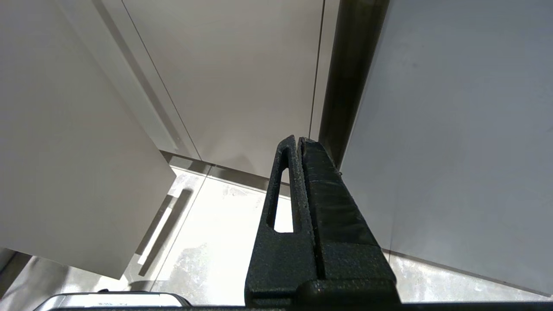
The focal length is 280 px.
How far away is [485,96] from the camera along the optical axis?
0.987 ft

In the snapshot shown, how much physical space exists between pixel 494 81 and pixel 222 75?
0.40 meters

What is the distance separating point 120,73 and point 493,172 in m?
0.71

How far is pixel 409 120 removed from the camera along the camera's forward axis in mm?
367

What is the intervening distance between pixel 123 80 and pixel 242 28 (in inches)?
14.16

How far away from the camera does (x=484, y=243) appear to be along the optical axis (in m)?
0.60

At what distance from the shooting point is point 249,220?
855mm

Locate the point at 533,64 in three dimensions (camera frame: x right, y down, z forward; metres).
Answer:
(0.238, -0.086, 0.256)

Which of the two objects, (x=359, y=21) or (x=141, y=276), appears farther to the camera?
(x=141, y=276)

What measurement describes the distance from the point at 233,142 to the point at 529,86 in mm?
569

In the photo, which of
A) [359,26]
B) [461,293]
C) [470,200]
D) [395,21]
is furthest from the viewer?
[461,293]

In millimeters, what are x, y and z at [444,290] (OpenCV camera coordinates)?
(466, 375, 769)

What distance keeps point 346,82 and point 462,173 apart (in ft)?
0.75

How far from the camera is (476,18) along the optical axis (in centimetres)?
23.9

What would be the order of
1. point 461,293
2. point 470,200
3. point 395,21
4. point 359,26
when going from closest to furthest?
point 395,21 < point 359,26 < point 470,200 < point 461,293

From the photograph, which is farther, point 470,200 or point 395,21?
point 470,200

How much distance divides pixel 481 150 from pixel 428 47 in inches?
7.45

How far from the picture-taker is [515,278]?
0.71m

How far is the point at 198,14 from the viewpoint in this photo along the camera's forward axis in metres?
0.41

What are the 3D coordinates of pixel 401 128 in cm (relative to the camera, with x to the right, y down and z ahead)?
(17.1, -3.8, 38.4)

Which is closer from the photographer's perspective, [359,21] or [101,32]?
[359,21]

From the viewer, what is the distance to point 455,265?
0.77 m

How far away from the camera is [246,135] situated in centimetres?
66.3
